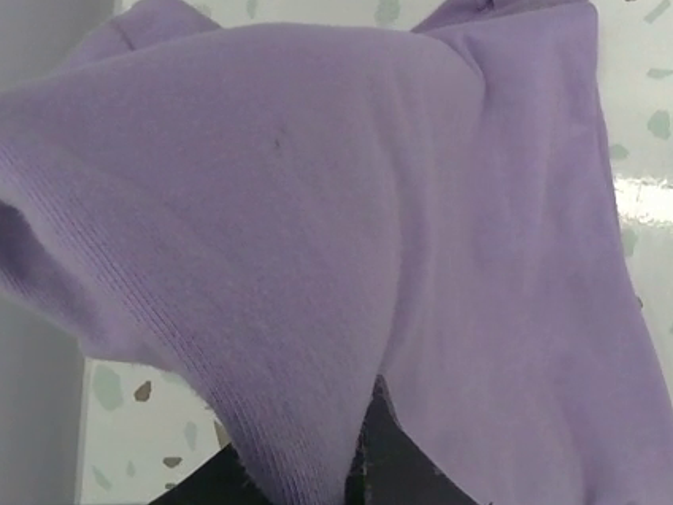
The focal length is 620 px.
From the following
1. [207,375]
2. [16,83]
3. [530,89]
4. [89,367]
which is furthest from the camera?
[89,367]

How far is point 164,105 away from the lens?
0.348 ft

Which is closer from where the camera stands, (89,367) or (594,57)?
(594,57)

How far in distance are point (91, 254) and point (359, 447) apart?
4.7 centimetres

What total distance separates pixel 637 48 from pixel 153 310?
0.740 feet

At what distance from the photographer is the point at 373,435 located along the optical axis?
9.7 cm

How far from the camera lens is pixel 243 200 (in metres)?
0.103

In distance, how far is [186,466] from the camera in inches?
12.48

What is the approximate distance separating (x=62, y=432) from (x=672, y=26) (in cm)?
34.8

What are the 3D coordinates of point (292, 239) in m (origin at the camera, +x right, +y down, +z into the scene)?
(-0.007, -0.002, 0.105)

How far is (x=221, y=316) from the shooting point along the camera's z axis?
8.7 centimetres

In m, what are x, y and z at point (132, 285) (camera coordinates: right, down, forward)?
(-0.027, 0.004, 0.083)

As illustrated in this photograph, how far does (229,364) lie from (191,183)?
31 millimetres

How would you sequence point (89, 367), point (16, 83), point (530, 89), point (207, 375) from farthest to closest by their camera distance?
point (89, 367) → point (16, 83) → point (530, 89) → point (207, 375)

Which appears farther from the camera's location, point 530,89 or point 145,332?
point 530,89

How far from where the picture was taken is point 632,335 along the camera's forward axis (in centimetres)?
23.9

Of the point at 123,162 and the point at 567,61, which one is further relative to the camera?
the point at 567,61

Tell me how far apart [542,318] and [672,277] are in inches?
2.19

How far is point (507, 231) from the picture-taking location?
9.19 inches

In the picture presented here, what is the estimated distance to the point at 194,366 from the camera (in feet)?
0.267

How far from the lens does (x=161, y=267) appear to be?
8.6 centimetres

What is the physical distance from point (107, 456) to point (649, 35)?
325 mm

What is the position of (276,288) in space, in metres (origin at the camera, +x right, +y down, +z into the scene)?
(-0.009, 0.006, 0.097)
